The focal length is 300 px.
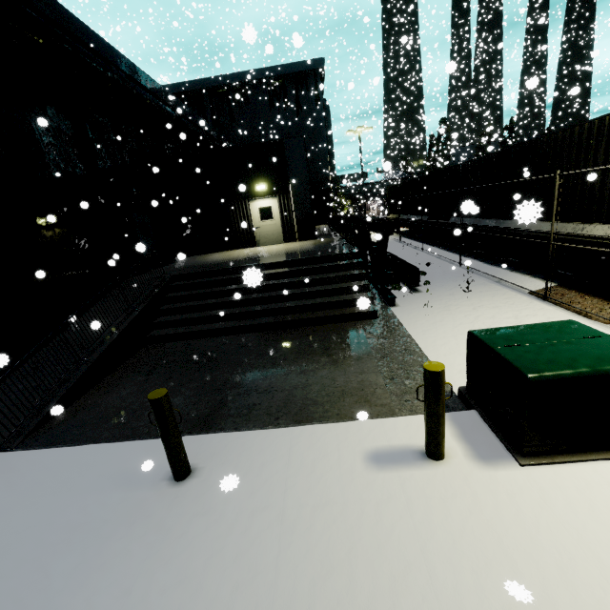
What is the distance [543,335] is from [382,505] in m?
2.83

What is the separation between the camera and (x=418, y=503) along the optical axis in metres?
3.00

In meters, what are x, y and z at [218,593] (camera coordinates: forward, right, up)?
(2.51, -0.71, -2.37)

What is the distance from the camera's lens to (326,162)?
29812 mm

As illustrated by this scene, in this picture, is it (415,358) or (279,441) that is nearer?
(279,441)

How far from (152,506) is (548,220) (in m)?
11.5

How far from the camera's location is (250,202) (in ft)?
52.9

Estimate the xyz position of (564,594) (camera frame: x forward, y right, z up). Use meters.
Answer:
(2.22, 1.89, -2.10)

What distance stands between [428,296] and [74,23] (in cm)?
1554

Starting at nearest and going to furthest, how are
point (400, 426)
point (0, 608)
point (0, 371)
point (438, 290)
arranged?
point (0, 608) → point (400, 426) → point (0, 371) → point (438, 290)

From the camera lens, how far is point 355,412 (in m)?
4.59

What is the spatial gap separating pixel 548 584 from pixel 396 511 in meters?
1.16

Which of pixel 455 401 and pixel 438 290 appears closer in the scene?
pixel 455 401

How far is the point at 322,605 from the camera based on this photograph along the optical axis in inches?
91.9

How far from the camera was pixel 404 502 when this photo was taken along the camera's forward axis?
9.96ft

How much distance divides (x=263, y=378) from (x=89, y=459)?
112 inches

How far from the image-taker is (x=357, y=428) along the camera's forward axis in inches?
163

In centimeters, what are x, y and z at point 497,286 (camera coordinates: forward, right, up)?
(975, 614, 59)

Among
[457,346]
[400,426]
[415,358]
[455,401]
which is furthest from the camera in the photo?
[457,346]

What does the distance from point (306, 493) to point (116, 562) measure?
1.87 meters

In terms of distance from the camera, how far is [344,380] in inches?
215

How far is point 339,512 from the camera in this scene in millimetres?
3037

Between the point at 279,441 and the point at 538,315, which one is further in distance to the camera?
the point at 538,315
